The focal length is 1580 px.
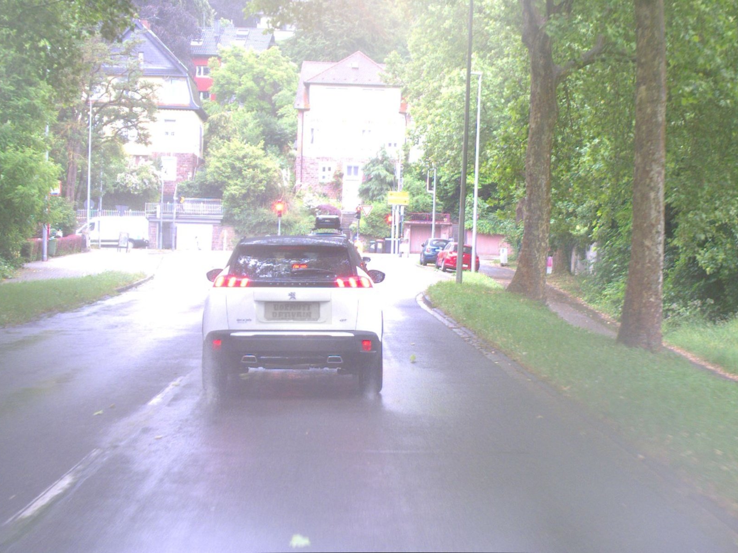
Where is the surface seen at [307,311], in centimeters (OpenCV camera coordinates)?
(-56, 32, 1447)

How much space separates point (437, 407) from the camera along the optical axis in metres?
14.4

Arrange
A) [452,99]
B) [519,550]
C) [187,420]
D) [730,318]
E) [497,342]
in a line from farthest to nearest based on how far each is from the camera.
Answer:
[452,99] > [730,318] > [497,342] > [187,420] > [519,550]

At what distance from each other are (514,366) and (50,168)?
34933 millimetres

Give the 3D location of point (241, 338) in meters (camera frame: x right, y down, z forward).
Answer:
(-1.16, 0.56, 14.43)

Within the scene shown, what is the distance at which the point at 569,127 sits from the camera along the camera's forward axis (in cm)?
4124

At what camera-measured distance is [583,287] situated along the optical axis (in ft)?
221

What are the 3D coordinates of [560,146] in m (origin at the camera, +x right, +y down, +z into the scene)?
(4.54, -3.06, 37.41)

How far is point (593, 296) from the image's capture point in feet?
208

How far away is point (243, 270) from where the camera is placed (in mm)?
14527

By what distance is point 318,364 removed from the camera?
14522mm

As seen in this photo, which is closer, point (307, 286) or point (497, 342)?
point (307, 286)

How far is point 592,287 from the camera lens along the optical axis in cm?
6736

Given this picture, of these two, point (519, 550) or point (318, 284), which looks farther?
point (318, 284)

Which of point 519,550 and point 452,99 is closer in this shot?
point 519,550

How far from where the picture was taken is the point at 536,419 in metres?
13.7

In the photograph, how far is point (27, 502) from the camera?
9.02 meters

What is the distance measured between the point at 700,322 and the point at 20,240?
2228 cm

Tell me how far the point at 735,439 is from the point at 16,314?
57.7 feet

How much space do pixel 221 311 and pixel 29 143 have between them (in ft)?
127

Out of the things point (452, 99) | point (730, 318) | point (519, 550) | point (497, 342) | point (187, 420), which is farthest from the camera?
point (452, 99)

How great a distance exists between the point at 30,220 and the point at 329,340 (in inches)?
1603

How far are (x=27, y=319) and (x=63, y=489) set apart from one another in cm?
1762
